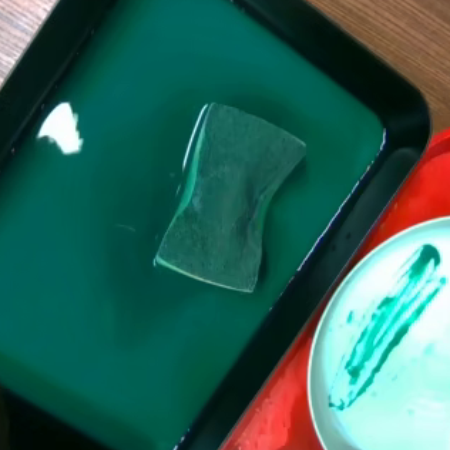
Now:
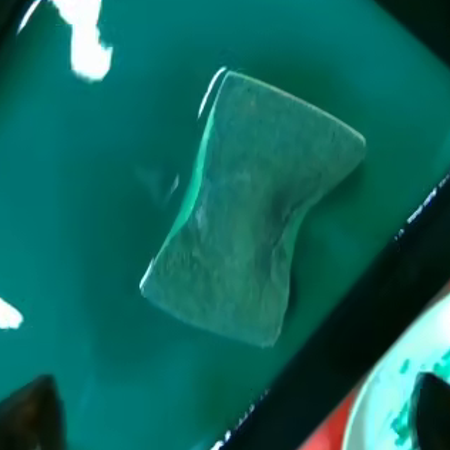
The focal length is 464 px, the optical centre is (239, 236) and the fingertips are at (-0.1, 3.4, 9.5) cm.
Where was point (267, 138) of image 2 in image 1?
[240, 143]
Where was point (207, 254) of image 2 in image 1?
[202, 227]
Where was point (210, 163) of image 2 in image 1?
[202, 163]
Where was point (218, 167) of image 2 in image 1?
[208, 165]
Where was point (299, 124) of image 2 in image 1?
[260, 133]
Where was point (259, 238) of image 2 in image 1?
[238, 212]
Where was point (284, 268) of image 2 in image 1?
[257, 235]
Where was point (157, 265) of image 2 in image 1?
[168, 236]
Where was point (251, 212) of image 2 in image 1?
[232, 194]
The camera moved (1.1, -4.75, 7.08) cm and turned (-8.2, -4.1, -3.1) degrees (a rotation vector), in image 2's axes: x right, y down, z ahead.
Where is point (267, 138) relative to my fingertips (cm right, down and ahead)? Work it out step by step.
In image 1: (240, 143)
Lens distortion: small
Corrected for the turn = (240, 143) rotated by (8.2, 4.1, 3.1) degrees = (281, 72)
Disparity in y = 72 − 138 = -66 px
Pixels from centre = 72 − 236 = -164 px
Depth = (focal length × move down − pixels from centre × move ahead) ÷ disparity = (464 × (-4.75) − (-164) × 7.08) ÷ (-66) = (-2204 − (-1161.12)) ÷ (-66) = -1042.88 ÷ (-66) = 15.8 cm
Right of the camera = (x − centre x) × depth ÷ focal length = (267 − 239) × 15.8 ÷ 464 = 1.0 cm
Down from the camera = (y − centre y) × depth ÷ focal length = (138 − 236) × 15.8 ÷ 464 = -3.3 cm
Offset = (right, down, depth) − fingertips = (1.0, -3.3, 15.8) − (-0.1, 3.4, 9.5) = (1.1, -6.7, 6.3) cm
Between the fingers? no
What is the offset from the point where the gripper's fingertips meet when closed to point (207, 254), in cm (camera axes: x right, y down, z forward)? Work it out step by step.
In image 1: (202, 227)
Lens distortion: small
Corrected for the turn = (202, 227) rotated by (8.2, 4.1, 3.1) degrees = (237, 159)
Disparity in y = 159 − 254 = -95 px
Pixels from centre = 159 − 236 = -77 px
Depth = (focal length × move down − pixels from centre × move ahead) ÷ disparity = (464 × (-4.75) − (-77) × 7.08) ÷ (-95) = (-2204 − (-545.16)) ÷ (-95) = -1658.84 ÷ (-95) = 17.5 cm
Right of the camera = (x − centre x) × depth ÷ focal length = (207 − 239) × 17.5 ÷ 464 = -1.2 cm
Down from the camera = (y − centre y) × depth ÷ focal length = (254 − 236) × 17.5 ÷ 464 = 0.7 cm
Offset = (right, down, depth) − fingertips = (-1.2, 0.7, 17.5) − (-0.1, 3.4, 9.5) = (-1.1, -2.7, 8.0) cm
Between the fingers? no
